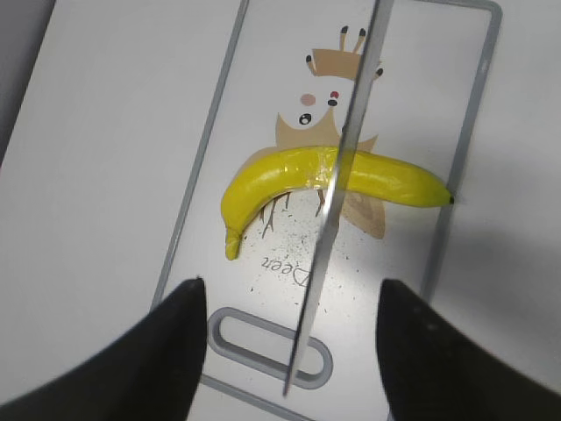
Is the plastic banana left or right of the gripper, and by how much (centimetres)?
=> The lateral offset of the plastic banana from the gripper fingertips is 7.0 cm to the right.
In gripper-forward terms, how far away is the plastic banana from the tips (centimetres)?
=> To be level with the plastic banana, the gripper must still advance 20.3 cm.
